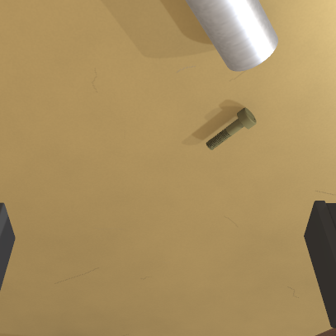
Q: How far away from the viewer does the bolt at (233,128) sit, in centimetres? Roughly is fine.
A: 18 cm.
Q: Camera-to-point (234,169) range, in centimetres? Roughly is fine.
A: 20 cm.
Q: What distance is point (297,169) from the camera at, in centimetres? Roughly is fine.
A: 20 cm.
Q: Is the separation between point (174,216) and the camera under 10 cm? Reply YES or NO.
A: NO.
